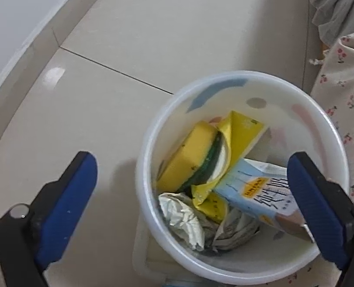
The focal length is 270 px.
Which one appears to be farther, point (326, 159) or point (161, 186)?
point (161, 186)

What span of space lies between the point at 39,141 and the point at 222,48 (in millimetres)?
467

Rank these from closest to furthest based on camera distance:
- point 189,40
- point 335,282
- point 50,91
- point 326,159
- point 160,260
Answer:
1. point 335,282
2. point 326,159
3. point 160,260
4. point 50,91
5. point 189,40

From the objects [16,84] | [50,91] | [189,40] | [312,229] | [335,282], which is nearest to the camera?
[312,229]

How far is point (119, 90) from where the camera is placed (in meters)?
0.548

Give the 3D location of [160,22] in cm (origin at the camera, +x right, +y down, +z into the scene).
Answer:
(-4.3, -29.6, 61.3)

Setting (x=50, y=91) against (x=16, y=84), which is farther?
(x=50, y=91)

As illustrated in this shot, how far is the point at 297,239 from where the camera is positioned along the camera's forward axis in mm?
218

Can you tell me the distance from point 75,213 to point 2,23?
0.437 meters

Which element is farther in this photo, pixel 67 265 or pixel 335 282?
pixel 67 265

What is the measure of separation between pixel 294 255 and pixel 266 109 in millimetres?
152

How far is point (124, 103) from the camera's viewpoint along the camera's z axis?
1.775 ft

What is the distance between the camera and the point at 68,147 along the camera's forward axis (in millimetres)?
500

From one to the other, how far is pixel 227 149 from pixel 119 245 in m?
0.305

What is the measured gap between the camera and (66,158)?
0.494m

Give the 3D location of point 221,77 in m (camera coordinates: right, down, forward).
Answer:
(0.040, -0.058, 0.231)

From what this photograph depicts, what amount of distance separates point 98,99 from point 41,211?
1.601ft

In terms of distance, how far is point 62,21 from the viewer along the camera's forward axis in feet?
1.704

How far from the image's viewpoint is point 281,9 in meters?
0.688

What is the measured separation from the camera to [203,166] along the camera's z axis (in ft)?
0.890

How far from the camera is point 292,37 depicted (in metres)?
0.658

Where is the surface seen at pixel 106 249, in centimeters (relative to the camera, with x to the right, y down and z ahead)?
(-12.8, 19.8, 45.6)

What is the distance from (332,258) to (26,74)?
1.887ft
